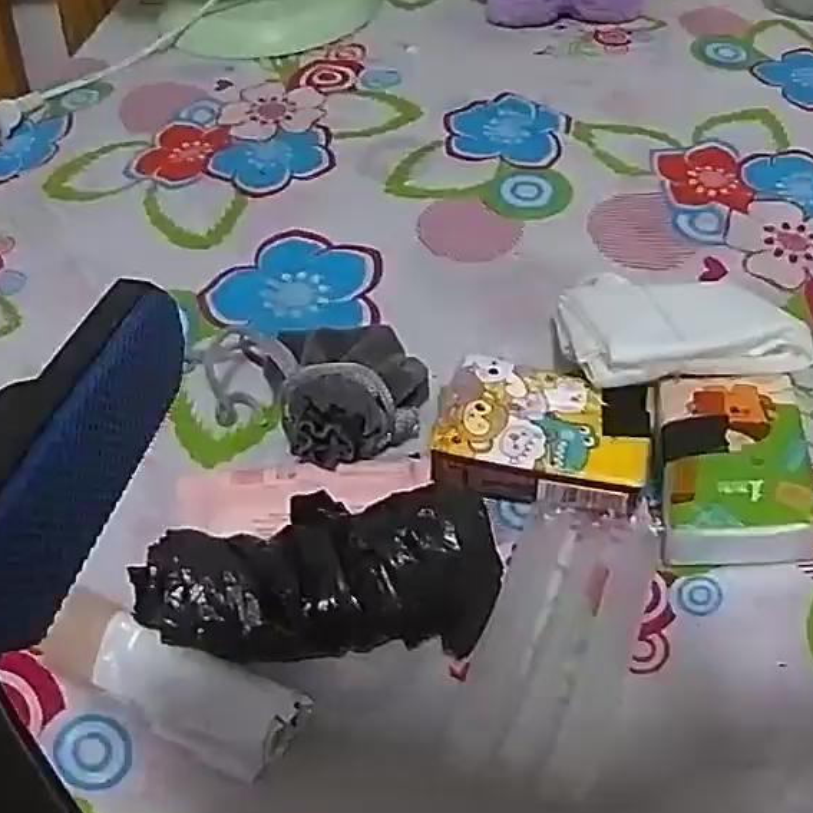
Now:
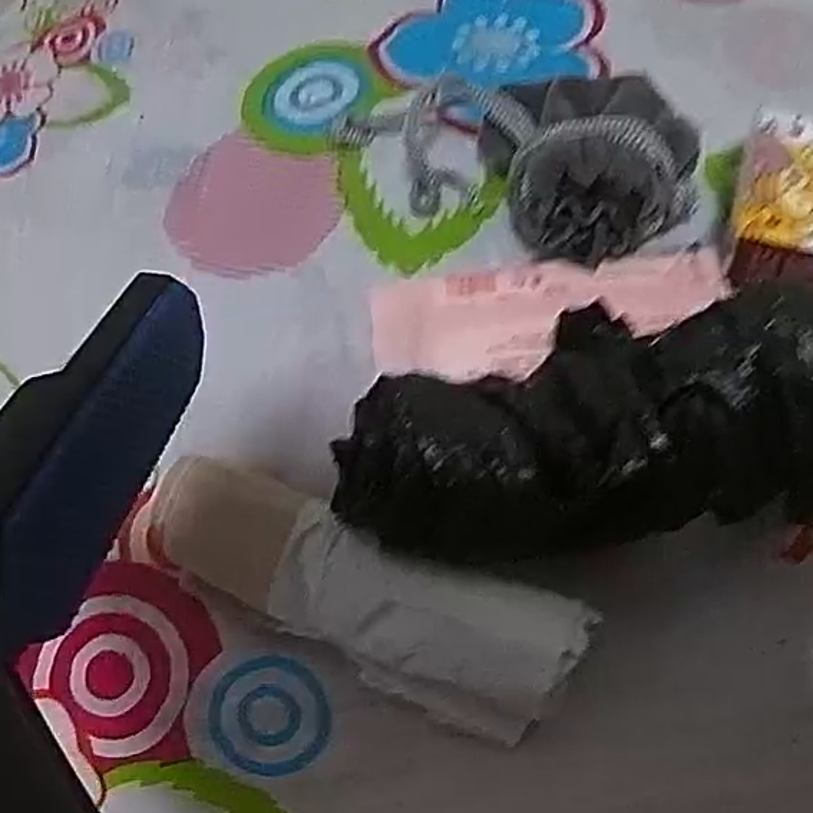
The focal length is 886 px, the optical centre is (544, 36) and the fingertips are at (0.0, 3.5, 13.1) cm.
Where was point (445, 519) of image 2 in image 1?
[202, 627]
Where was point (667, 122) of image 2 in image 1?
[395, 363]
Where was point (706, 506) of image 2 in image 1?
[395, 636]
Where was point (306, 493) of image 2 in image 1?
[118, 604]
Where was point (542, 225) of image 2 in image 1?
[295, 437]
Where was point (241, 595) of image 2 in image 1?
[76, 671]
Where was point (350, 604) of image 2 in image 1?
[145, 680]
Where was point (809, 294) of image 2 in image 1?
[466, 494]
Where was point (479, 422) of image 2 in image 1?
[225, 563]
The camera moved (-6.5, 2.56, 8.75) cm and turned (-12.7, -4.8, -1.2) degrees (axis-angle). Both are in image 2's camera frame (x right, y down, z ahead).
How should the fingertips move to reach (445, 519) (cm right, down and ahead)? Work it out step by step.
Match in image 1: (202, 627)
Lens distortion: too large to triangulate
Estimated depth: about 15.2 cm
Right of the camera: about -1.9 cm
Down from the camera: about 9.3 cm
Offset = (right, down, depth) - fingertips = (-1.9, 9.3, 15.2) - (0.0, 3.5, 13.1) = (-1.9, 5.8, 2.1) cm
If I closed now, would that point be between the fingertips? no
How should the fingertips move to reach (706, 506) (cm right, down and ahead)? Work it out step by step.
Match in image 1: (395, 636)
Lens distortion: too large to triangulate
Estimated depth: about 16.3 cm
Right of the camera: about 3.3 cm
Down from the camera: about 9.8 cm
Offset = (right, down, depth) - fingertips = (3.3, 9.8, 16.3) - (0.0, 3.5, 13.1) = (3.3, 6.3, 3.2) cm
If I closed now, would that point be between the fingertips? no
